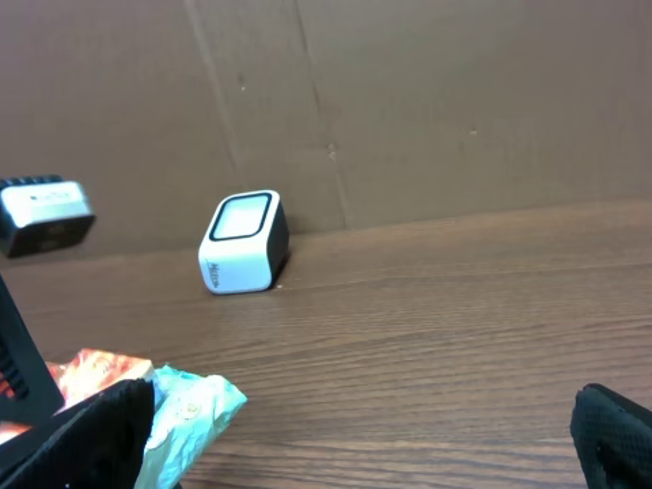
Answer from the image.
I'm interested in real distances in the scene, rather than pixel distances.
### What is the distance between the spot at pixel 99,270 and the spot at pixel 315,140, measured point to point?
41.0cm

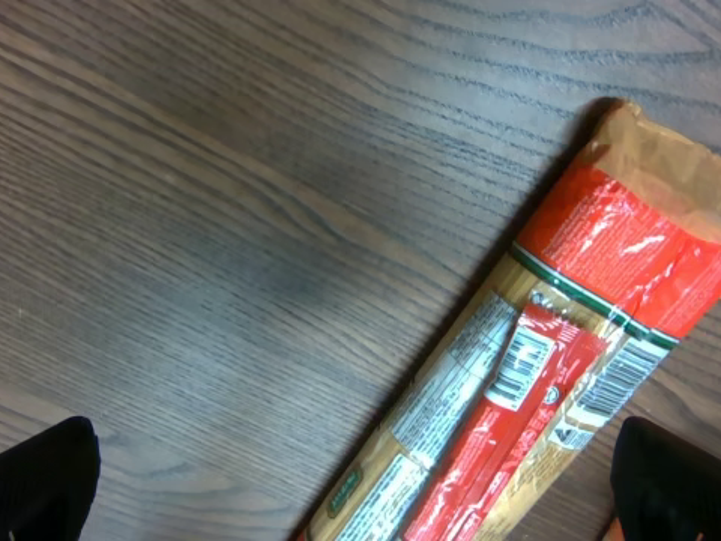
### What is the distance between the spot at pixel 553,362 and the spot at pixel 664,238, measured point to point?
6.2cm

